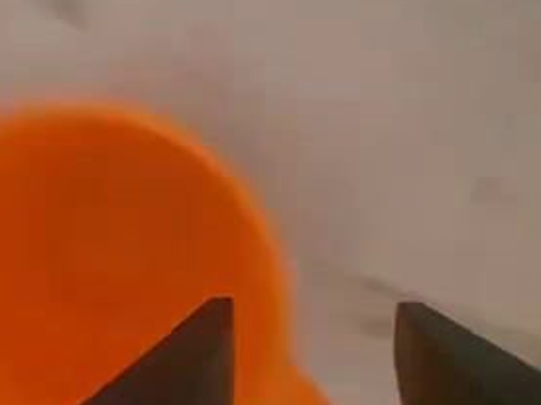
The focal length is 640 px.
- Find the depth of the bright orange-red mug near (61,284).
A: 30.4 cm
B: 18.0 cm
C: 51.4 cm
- B
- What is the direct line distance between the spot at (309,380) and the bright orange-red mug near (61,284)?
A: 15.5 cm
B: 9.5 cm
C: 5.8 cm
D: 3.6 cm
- B
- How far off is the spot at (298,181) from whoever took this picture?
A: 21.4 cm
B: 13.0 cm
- A
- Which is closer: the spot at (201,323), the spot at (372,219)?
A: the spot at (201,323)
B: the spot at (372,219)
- A
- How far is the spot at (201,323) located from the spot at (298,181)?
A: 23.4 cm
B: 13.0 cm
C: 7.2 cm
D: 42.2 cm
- B
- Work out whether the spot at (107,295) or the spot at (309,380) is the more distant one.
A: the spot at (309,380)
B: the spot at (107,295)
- A
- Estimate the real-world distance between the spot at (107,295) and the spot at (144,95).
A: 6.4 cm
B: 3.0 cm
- A
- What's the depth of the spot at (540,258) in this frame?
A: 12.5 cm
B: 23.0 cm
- B
